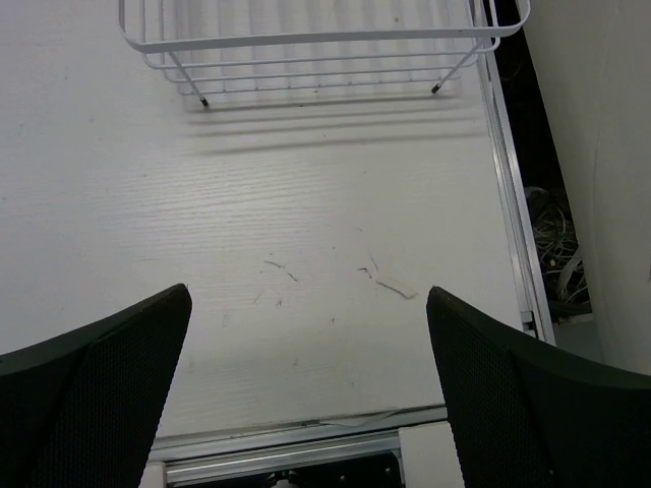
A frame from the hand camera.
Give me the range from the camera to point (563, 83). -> 412 millimeters.
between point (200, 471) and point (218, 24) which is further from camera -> Point (218, 24).
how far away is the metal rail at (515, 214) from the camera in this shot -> 396 millimeters.
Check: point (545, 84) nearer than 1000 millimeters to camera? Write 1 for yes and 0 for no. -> 1
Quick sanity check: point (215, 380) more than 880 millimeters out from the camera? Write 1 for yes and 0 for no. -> 0
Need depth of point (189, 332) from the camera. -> 355 millimeters.
